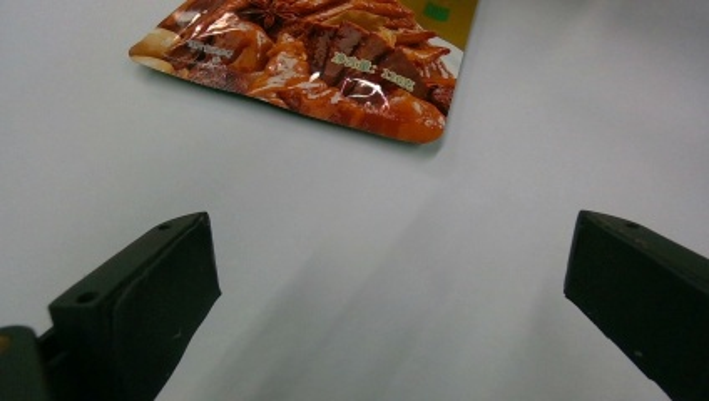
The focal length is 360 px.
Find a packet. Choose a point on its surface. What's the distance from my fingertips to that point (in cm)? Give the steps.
Where the fingertips would meet: at (387, 221), depth ≈ 11.2 cm
Packet: at (343, 60), depth ≈ 17.8 cm
Forward = object depth - fingertip depth = 17.8 - 11.2 = 6.6 cm
Right of the fingertips ≈ -1.5 cm
Down from the fingertips ≈ -7.5 cm
Distance = sqrt(forward^2 + right^2 + down^2) = sqrt(6.6^2 + (-1.5)^2 + (-7.5)^2) = 10.1 cm
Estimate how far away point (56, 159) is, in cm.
15.6
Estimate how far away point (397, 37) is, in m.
0.190
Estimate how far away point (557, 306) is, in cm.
13.5
